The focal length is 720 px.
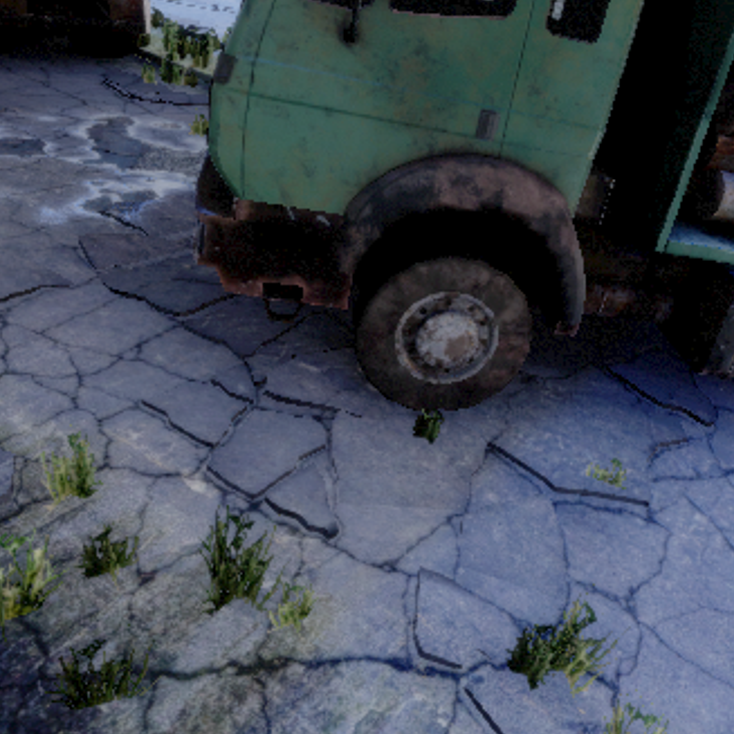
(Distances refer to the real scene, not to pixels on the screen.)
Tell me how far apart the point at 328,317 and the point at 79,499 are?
108 inches

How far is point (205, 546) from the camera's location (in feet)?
12.3

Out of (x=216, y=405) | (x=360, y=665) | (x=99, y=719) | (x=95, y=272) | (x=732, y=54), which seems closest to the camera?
(x=99, y=719)

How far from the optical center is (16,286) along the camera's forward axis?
19.5 feet

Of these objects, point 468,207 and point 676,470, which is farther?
point 676,470

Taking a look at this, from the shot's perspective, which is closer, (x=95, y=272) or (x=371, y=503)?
(x=371, y=503)

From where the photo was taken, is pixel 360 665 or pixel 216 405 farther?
pixel 216 405

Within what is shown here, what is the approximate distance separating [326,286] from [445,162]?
1.11m

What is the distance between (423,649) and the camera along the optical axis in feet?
11.5

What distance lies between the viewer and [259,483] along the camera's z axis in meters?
4.41

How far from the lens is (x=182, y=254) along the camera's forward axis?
701 cm

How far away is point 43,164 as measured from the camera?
8.41 meters

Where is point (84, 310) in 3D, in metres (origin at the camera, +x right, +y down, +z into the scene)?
(-2.07, -0.46, 5.88)

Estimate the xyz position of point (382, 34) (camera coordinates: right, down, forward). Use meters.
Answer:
(0.10, -1.85, 3.90)

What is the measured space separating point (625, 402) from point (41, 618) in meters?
4.33

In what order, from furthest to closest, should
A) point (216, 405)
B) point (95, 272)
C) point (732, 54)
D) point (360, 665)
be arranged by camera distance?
1. point (95, 272)
2. point (216, 405)
3. point (732, 54)
4. point (360, 665)

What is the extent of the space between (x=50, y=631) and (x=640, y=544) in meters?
3.20

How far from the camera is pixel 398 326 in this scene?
16.3ft

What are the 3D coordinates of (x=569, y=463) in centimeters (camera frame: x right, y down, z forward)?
(142, 66, 490)

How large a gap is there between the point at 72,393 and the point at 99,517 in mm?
1163

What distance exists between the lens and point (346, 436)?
4862 millimetres

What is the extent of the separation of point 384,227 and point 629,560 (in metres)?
2.54

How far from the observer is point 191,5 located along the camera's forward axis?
71.3 feet
